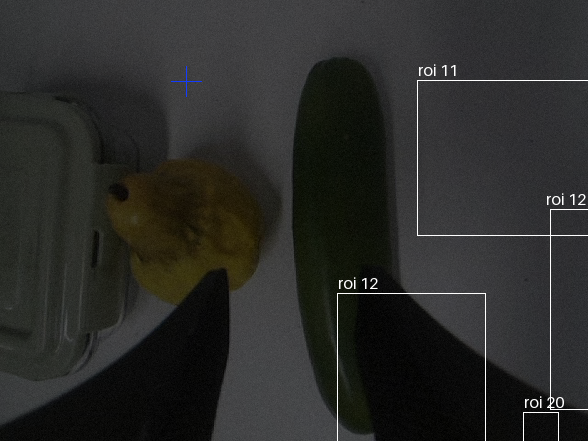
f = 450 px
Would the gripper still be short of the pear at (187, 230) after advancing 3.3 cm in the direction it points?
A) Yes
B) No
A)
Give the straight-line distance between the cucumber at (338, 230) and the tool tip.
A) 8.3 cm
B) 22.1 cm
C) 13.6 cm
A)
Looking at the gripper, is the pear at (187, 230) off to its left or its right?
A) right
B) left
B)
